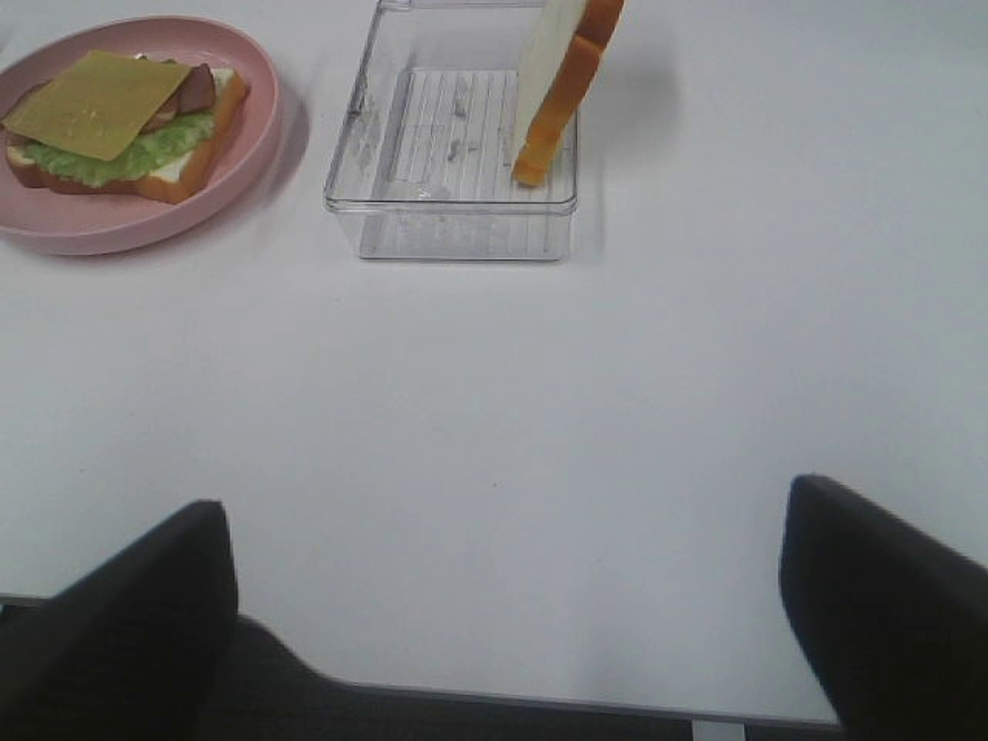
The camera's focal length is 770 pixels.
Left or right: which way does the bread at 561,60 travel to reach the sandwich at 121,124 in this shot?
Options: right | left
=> left
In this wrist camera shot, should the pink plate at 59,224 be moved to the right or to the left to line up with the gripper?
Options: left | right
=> right
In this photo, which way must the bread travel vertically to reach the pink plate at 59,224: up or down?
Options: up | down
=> down
